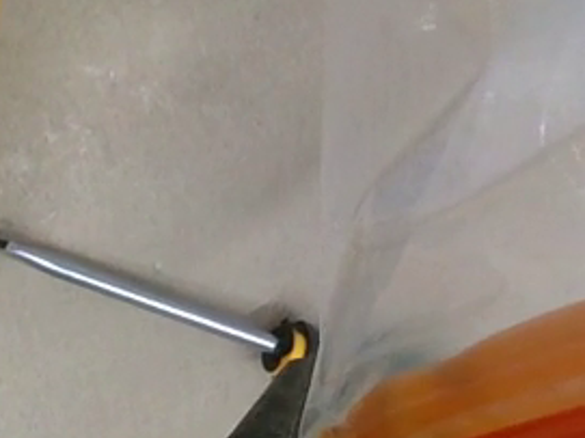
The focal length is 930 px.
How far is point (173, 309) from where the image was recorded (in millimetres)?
271

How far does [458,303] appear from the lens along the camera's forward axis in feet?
1.040

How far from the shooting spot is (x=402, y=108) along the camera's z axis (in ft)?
0.944

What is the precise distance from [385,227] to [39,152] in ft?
0.374

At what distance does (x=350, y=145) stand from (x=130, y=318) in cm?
8.2

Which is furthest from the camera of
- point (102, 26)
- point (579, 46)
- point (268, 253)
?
point (579, 46)

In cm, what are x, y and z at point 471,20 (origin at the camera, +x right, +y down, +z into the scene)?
(5.6, -6.2, 28.8)

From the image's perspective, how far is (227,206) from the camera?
27.0 centimetres

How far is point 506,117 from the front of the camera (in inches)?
12.01

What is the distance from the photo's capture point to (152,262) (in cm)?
26.6

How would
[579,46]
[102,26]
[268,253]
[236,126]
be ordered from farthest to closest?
[579,46]
[268,253]
[236,126]
[102,26]

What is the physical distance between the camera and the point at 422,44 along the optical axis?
28.2 cm

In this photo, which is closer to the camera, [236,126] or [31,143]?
[31,143]

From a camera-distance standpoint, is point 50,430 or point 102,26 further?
point 50,430

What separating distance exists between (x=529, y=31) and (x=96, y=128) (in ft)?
0.471

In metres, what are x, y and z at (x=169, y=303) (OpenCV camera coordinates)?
(-0.035, 0.024, 0.271)

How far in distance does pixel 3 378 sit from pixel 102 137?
72mm

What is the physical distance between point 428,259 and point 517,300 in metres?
0.041

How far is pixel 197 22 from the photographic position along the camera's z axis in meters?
0.244

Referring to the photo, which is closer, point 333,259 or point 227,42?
point 227,42

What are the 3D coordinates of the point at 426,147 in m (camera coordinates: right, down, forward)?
(0.043, -0.023, 0.297)

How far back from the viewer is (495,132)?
305 millimetres

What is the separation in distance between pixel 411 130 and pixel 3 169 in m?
0.123
